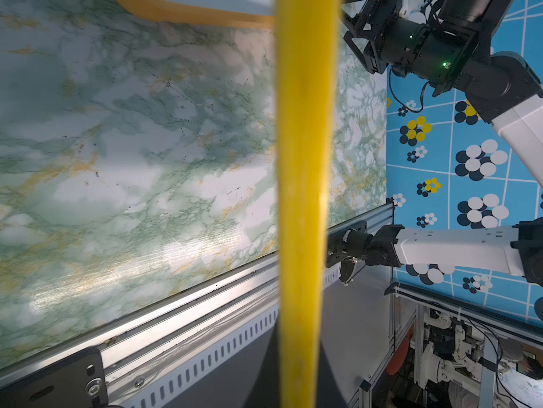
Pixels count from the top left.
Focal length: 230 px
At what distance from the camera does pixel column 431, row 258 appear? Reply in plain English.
Maybe 403 millimetres.

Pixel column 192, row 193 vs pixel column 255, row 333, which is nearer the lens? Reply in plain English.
Pixel column 192, row 193 is closer.

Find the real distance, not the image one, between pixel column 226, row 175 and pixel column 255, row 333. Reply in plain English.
About 275 millimetres.

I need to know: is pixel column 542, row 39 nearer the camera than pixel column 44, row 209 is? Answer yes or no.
No.

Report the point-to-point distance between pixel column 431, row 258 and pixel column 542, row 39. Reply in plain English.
About 578 millimetres, straight-line.

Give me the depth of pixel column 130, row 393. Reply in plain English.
Estimated at 309 millimetres.

